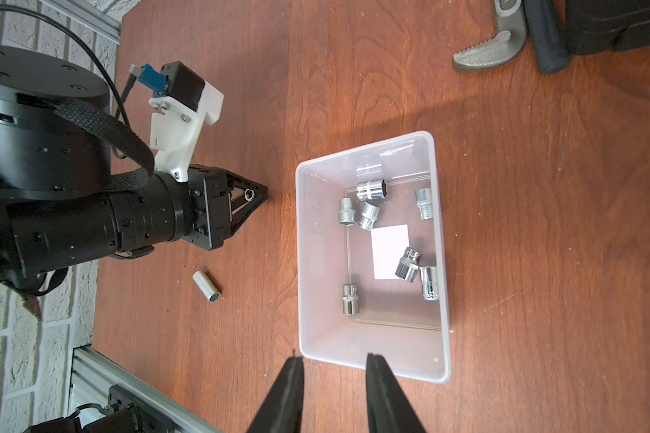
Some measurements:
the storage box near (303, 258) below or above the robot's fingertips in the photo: above
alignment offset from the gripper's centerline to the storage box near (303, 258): 2.8 cm left, then 2.8 cm down
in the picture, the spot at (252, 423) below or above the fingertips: below
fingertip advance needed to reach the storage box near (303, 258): 11.3 cm
